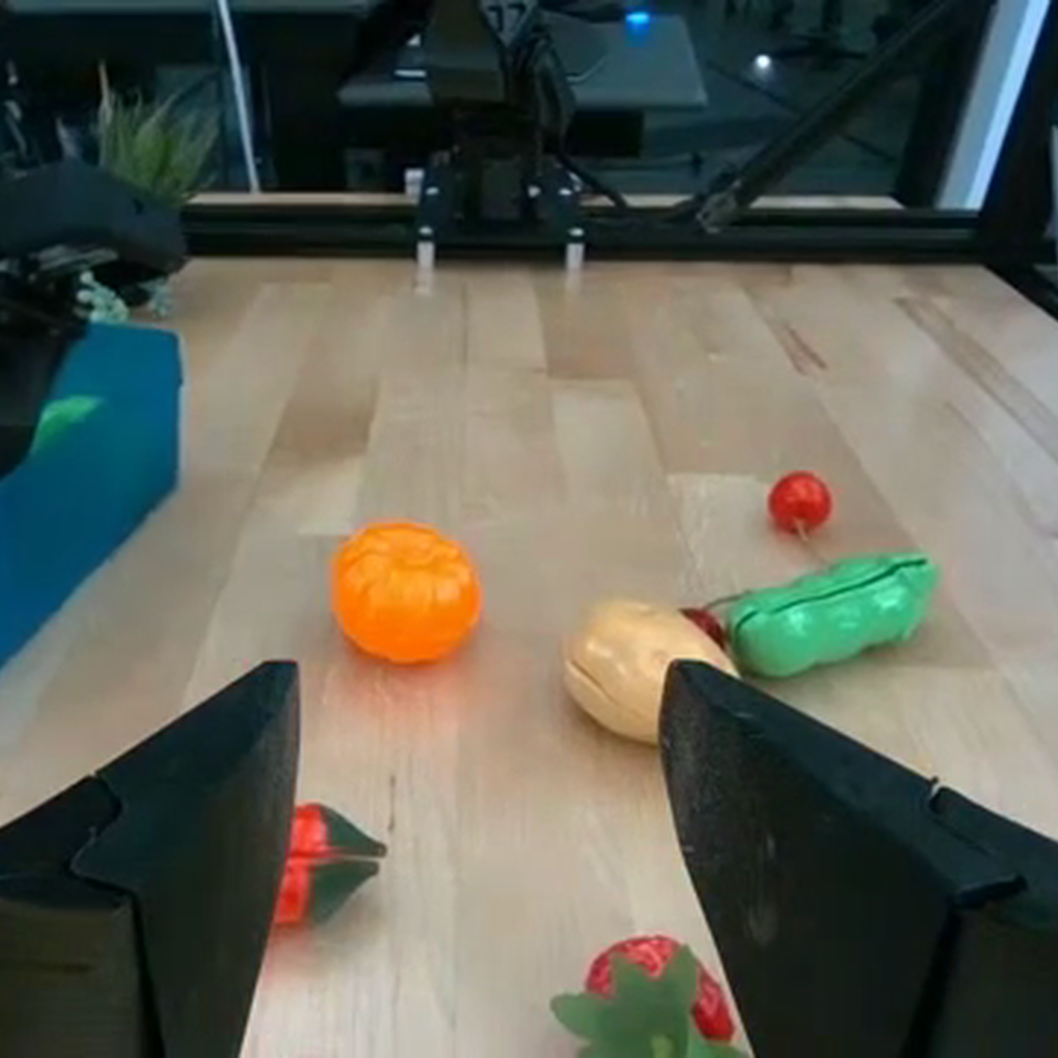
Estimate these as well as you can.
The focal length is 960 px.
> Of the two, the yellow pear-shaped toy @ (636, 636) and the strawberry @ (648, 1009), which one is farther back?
yellow pear-shaped toy
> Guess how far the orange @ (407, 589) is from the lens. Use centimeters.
31.5
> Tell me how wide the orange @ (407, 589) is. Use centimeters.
5.0
